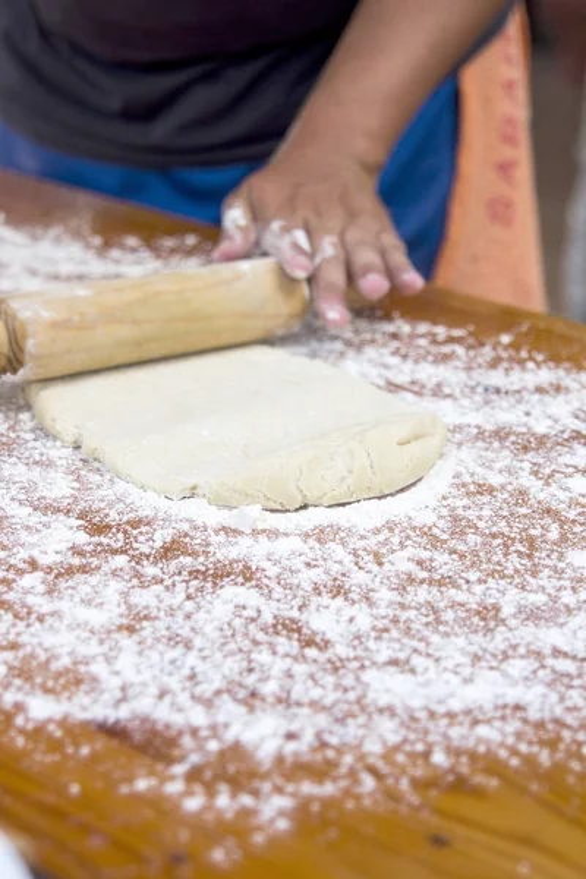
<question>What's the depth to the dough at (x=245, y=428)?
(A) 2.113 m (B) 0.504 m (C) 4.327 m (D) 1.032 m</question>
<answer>D</answer>
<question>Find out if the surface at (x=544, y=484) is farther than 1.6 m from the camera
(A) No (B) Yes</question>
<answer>A</answer>
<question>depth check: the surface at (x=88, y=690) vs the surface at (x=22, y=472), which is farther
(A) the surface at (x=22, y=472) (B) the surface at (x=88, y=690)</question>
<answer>A</answer>
